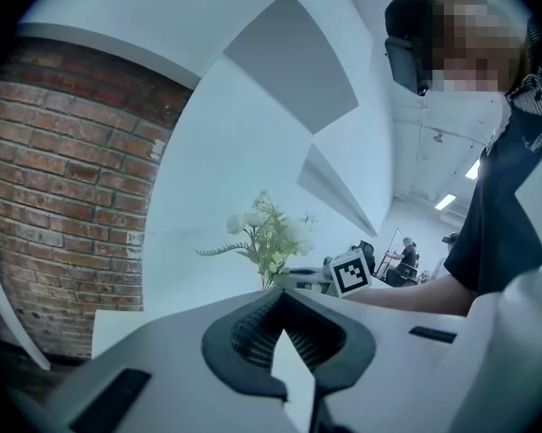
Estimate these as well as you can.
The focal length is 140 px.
| measured depth of the point at <295, 154> (cm) | 47.6 |
| estimated depth of the point at <213, 292> (cm) | 45.0 |
| the point at <371, 213> camera range (cm) | 185.8 |
| the point at <320, 191> distance from lens (cm) | 102.0 |
| the point at <213, 292> to the point at <173, 251> dist (cm) | 22.1 |
| closest between the point at <175, 130> and the point at <412, 199> | point at <175, 130> |
| measured distance the point at <320, 191> to the point at <175, 130> (cm) | 96.0 |
